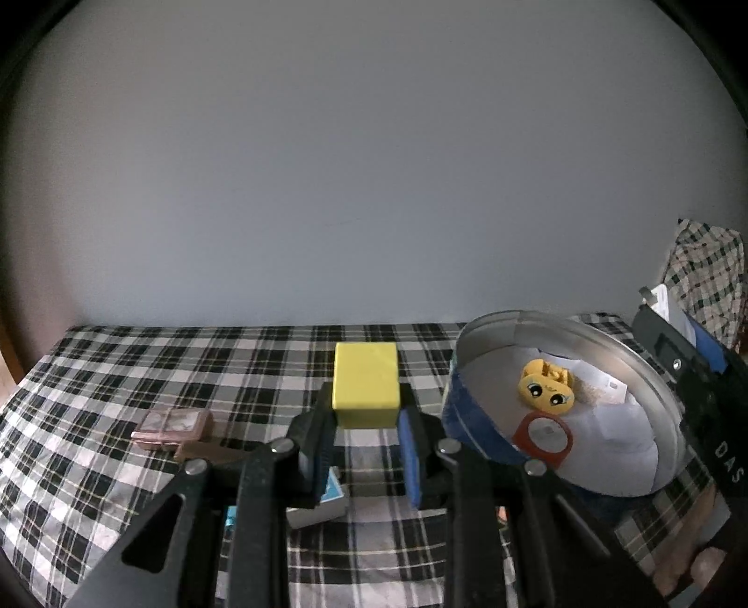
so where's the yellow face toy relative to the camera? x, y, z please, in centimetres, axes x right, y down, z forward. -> [16.9, 6.5, 22.9]
